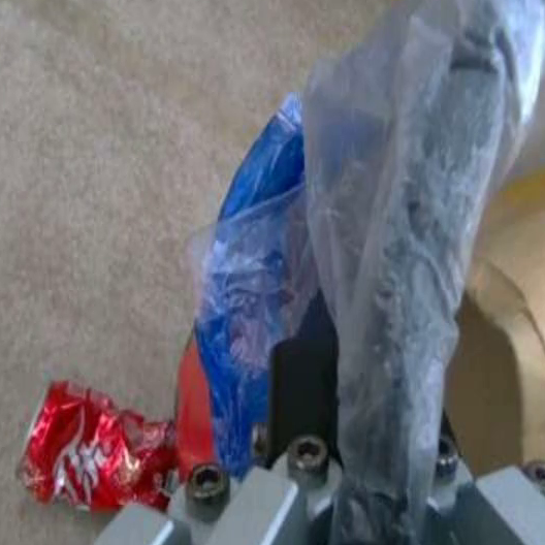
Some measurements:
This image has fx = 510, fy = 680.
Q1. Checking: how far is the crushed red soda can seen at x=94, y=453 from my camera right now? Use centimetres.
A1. Approximately 34 cm.

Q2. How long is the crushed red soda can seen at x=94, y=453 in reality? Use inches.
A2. Approximately 4 in.

